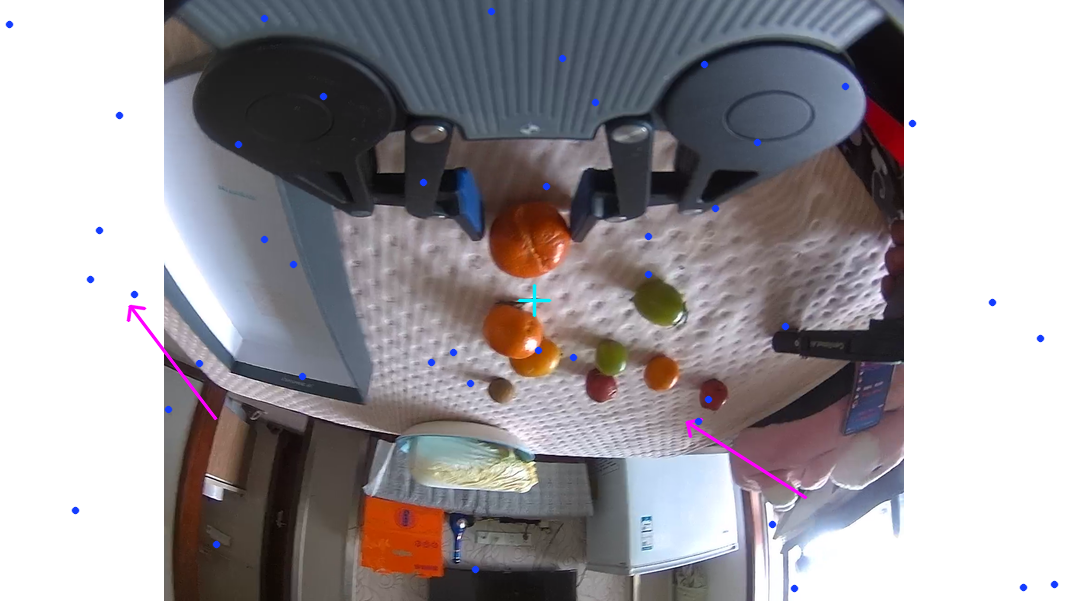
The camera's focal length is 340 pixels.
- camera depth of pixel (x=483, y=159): 0.144m
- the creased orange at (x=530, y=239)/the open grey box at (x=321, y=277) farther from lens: the open grey box
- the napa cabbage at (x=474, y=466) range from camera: 0.435m
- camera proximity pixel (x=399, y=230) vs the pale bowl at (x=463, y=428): pixel (x=399, y=230)
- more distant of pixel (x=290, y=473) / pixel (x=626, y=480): pixel (x=290, y=473)
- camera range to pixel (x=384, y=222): 0.173m
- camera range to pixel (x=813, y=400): 0.354m
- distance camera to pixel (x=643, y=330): 0.256m
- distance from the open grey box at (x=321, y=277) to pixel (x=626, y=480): 1.838m
